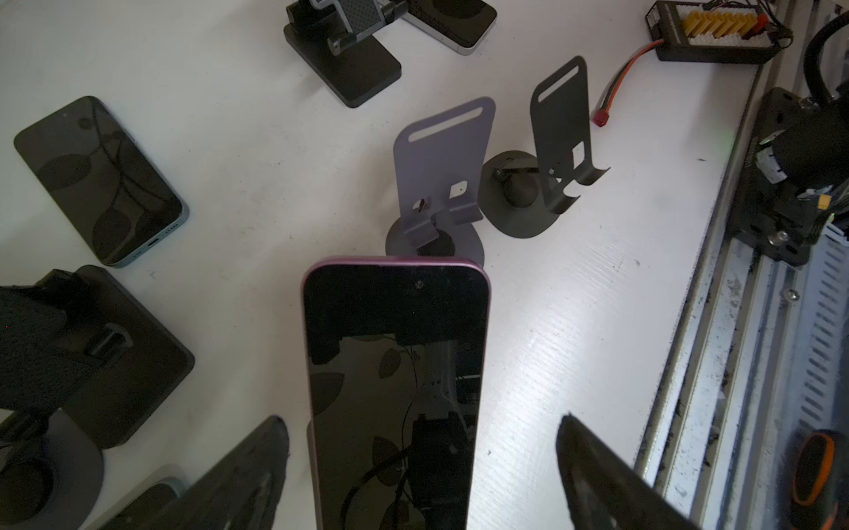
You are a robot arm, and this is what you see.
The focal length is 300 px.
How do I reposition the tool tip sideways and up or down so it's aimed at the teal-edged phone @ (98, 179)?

Left: 27.0 cm; up: 3.5 cm.

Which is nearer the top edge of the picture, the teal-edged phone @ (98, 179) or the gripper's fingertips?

The teal-edged phone @ (98, 179).

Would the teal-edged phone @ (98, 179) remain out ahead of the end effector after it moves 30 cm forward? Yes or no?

No.

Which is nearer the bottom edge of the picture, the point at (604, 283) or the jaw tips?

The jaw tips.

